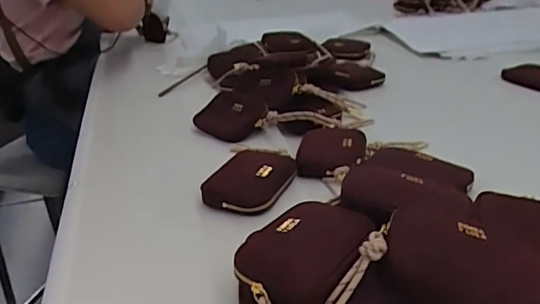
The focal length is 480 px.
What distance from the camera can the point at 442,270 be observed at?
1.155 feet

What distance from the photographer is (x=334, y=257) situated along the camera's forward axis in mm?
356

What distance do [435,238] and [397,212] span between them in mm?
35

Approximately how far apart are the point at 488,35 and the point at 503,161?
581 millimetres

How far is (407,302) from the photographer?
33.9cm

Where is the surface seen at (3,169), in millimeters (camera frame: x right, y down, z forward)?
(-639, 41, 1145)

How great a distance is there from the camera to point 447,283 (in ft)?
1.141

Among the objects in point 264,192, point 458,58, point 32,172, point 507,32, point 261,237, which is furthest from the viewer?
point 507,32

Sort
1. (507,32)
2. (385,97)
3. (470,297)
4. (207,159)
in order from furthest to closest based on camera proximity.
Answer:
(507,32)
(385,97)
(207,159)
(470,297)

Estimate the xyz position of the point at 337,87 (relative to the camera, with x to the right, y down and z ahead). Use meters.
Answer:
(0.116, -0.111, 0.819)

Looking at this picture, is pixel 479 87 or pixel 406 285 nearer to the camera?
pixel 406 285

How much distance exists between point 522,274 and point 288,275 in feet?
0.557

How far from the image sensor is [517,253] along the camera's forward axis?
0.359 metres

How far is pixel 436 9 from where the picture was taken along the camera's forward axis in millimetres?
1478

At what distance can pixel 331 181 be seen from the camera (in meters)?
0.557

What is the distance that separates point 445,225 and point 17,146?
3.500 feet

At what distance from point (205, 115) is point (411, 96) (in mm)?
417

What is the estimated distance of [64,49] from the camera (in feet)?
3.363

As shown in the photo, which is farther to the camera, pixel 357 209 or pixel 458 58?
pixel 458 58

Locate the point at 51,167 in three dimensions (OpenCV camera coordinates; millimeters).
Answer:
(-500, 35, 1092)

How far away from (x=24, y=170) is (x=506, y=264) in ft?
3.525

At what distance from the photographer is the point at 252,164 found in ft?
1.798
